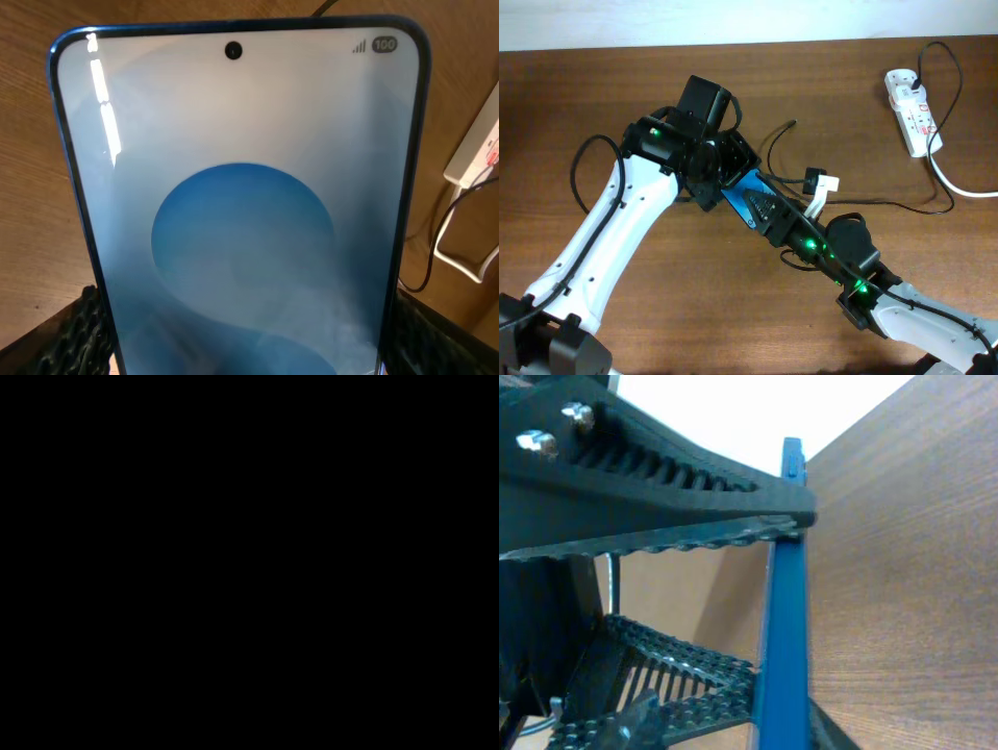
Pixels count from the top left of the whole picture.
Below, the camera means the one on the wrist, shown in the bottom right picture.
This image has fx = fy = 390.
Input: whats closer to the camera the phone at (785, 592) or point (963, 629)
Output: The phone at (785, 592)
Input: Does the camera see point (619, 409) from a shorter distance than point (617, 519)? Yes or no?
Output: No
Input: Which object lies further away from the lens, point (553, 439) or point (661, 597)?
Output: Point (661, 597)
